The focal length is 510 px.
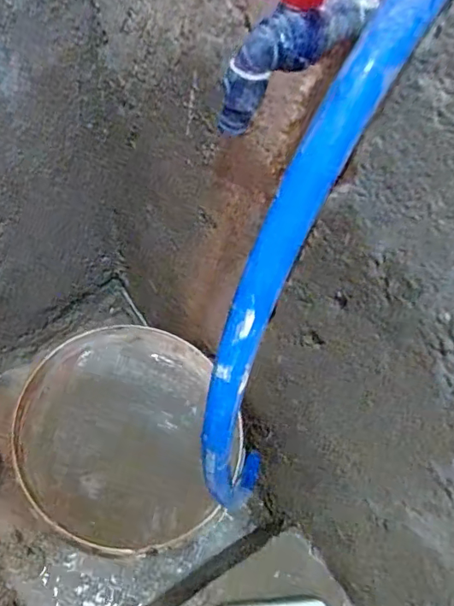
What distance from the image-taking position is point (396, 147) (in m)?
0.311

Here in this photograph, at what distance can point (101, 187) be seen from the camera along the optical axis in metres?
0.701

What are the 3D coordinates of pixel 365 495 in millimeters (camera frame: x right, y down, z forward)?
(142, 203, 528)

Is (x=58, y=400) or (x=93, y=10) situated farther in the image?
(x=58, y=400)

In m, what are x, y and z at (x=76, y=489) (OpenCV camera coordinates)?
(-0.205, 0.255, 0.641)

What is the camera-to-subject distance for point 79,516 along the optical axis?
61.5 cm

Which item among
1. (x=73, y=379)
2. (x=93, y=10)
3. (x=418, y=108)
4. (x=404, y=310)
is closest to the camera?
(x=418, y=108)

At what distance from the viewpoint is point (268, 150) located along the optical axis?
40.8cm

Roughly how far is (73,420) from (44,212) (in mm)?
301

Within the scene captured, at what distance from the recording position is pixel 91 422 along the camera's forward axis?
0.700 metres

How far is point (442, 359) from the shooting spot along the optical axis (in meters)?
0.355

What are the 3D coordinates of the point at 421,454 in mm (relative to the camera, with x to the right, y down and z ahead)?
(155, 126, 423)

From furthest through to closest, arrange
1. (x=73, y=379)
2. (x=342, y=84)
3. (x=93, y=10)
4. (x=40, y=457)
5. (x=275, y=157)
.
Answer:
(x=73, y=379), (x=40, y=457), (x=93, y=10), (x=275, y=157), (x=342, y=84)

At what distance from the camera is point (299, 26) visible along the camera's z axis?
24.8 centimetres

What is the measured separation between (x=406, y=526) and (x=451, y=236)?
31.7 cm

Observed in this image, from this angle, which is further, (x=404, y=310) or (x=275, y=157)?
(x=275, y=157)

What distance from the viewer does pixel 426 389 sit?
38.2cm

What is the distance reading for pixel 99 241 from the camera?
861mm

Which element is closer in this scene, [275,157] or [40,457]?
[275,157]

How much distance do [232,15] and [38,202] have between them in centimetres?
42.0

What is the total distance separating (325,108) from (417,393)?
0.230 meters

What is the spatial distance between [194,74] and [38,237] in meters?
0.420

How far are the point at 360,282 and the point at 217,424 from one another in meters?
0.147
